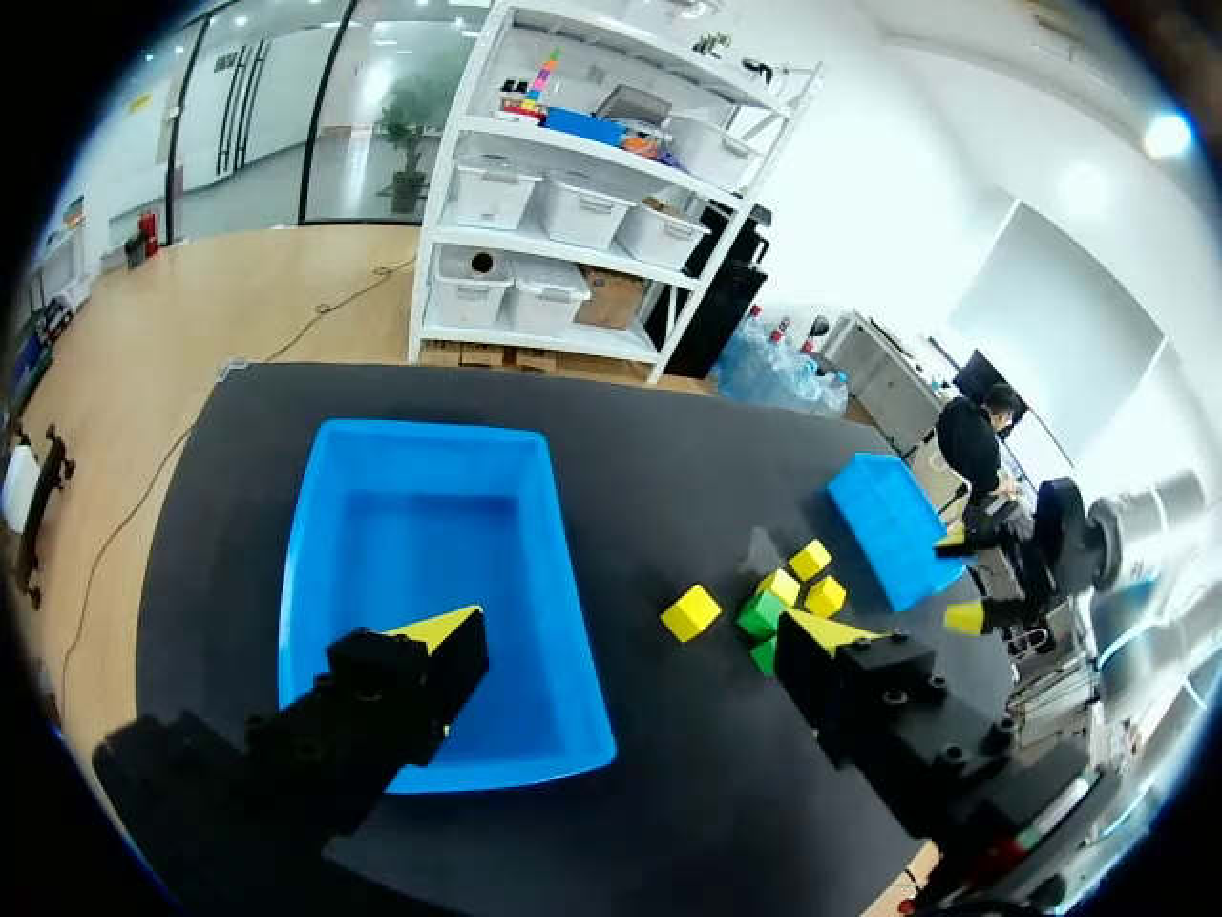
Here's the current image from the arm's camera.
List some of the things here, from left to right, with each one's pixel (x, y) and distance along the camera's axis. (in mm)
1. large blue plastic tray: [396, 524]; 265 mm
2. clear plastic storage box: [461, 297]; 1278 mm
3. clear plastic storage box: [495, 191]; 1036 mm
4. white metal shelf: [527, 237]; 1173 mm
5. clear plastic storage box: [545, 298]; 1394 mm
6. clear plastic storage box: [579, 209]; 1172 mm
7. cardboard box: [615, 297]; 1626 mm
8. white metal shelf: [632, 342]; 1775 mm
9. white metal shelf: [659, 172]; 1114 mm
10. yellow cube: [695, 610]; 294 mm
11. large plastic water bottle: [749, 331]; 1897 mm
12. green cube: [760, 616]; 315 mm
13. yellow cube: [779, 583]; 346 mm
14. yellow cube: [808, 562]; 394 mm
15. yellow cube: [825, 598]; 360 mm
16. large plastic water bottle: [835, 396]; 1775 mm
17. large blue plastic tray: [879, 497]; 459 mm

